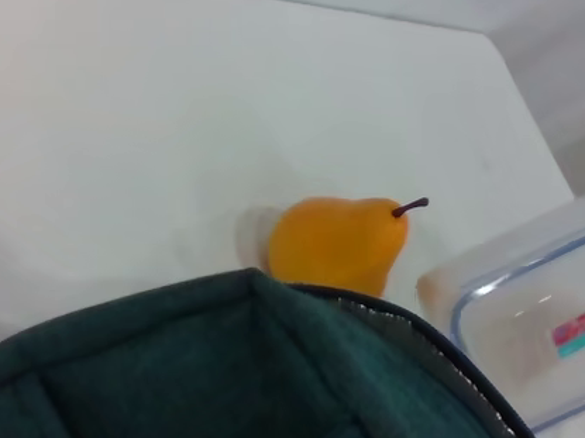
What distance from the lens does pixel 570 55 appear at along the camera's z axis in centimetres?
107.4

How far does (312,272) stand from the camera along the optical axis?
45.2 centimetres

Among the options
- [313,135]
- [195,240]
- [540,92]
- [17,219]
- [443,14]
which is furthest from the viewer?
[540,92]

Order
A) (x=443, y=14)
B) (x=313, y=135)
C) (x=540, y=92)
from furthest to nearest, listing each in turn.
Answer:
1. (x=540, y=92)
2. (x=443, y=14)
3. (x=313, y=135)

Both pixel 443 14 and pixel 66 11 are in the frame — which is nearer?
pixel 66 11

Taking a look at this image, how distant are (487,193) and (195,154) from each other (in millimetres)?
336

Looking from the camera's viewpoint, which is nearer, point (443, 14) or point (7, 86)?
point (7, 86)

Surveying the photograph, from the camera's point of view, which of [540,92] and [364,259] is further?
[540,92]

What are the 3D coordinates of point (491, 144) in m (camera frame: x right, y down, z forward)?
(0.178, -0.067, 0.791)

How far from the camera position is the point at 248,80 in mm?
554

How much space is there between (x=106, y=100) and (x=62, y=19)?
4.9 cm

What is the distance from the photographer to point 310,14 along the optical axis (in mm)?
652

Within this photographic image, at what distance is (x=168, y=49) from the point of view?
0.51 metres

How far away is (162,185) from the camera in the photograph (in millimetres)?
453

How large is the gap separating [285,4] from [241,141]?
0.15 metres

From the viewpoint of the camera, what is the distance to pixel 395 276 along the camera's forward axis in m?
0.58

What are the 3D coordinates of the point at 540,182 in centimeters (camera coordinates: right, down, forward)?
(23.4, -3.4, 83.5)

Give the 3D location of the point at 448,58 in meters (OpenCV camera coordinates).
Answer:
(0.142, -0.147, 0.809)

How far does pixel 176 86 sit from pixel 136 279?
0.14 metres

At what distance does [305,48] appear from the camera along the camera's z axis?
2.048ft

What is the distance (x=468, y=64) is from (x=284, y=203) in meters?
0.38

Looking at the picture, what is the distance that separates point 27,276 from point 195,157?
144mm

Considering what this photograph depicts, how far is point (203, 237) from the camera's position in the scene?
0.46 m
